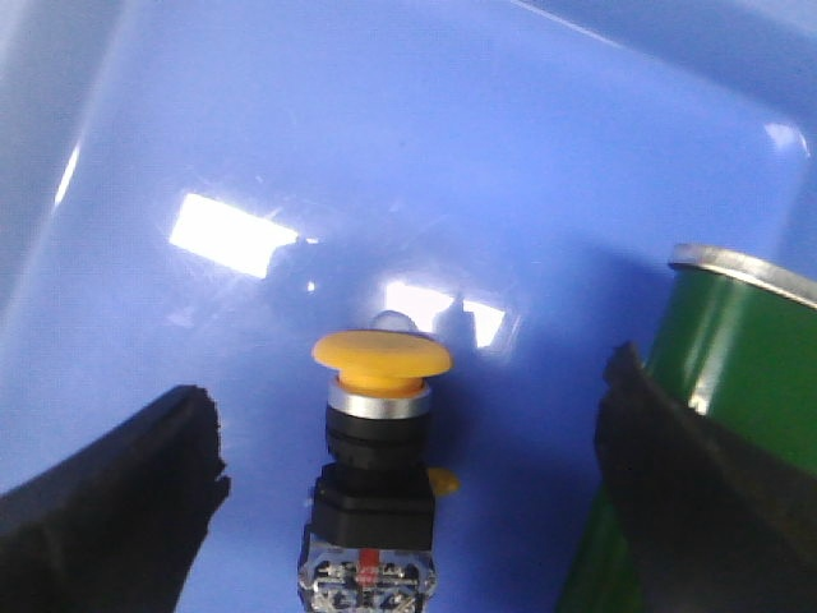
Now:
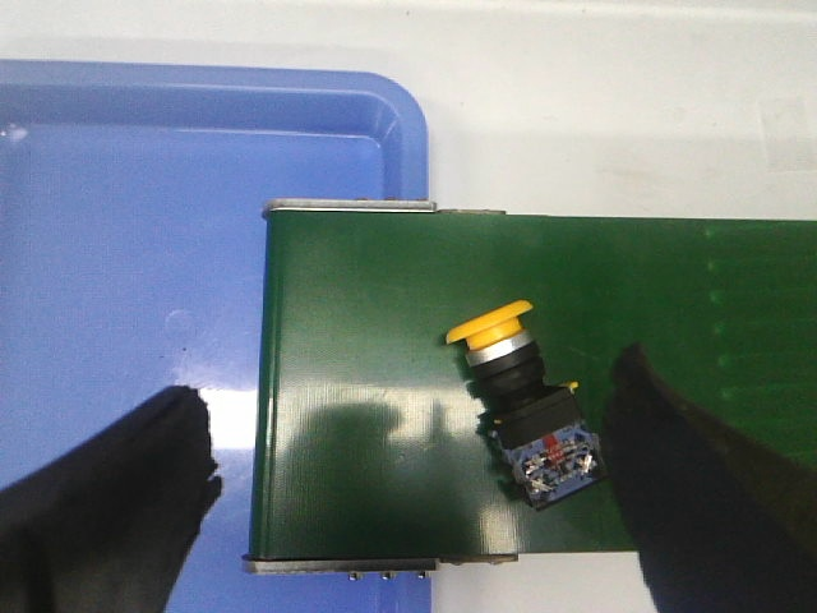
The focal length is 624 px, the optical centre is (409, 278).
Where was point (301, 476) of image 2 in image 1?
out of view
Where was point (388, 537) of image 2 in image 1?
out of view
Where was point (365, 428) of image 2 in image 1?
out of view
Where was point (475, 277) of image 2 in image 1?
out of view
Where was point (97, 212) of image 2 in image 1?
[333, 101]
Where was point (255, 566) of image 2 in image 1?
out of view
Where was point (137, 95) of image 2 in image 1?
out of view
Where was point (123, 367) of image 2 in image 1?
[299, 375]
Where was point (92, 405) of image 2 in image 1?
[236, 420]
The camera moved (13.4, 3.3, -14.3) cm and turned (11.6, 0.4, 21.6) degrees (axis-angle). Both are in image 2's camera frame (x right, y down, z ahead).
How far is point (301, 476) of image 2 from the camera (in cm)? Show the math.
Match in image 1: out of view, so can't triangulate
Depth by eye: about 25.9 cm
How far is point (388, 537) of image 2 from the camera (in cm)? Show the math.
Match in image 1: out of view, so can't triangulate
Depth by eye: about 25.5 cm
